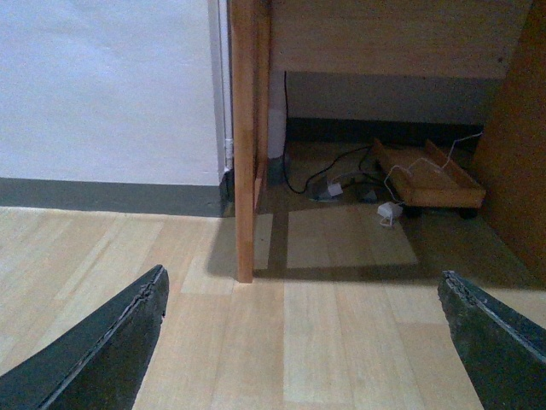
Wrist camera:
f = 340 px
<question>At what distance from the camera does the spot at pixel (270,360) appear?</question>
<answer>The spot at pixel (270,360) appears at a camera distance of 65.1 cm.</answer>
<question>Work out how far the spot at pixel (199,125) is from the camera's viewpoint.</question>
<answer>The distance from the camera to the spot at pixel (199,125) is 104.1 cm.</answer>
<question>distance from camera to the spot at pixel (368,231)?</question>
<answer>As far as I can tell, the spot at pixel (368,231) is 102.4 cm from the camera.</answer>
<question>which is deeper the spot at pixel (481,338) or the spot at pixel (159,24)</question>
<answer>Depth comparison of the spot at pixel (481,338) and the spot at pixel (159,24): the farther is the spot at pixel (159,24).</answer>
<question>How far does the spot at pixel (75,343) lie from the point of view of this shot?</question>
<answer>The distance from the camera to the spot at pixel (75,343) is 6.8 cm.</answer>
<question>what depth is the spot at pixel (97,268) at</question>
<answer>The photo places the spot at pixel (97,268) at a depth of 85.5 cm.</answer>
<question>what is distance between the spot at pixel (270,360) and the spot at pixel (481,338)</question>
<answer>Taking depth into account, the spot at pixel (270,360) and the spot at pixel (481,338) are 62.6 cm apart.</answer>
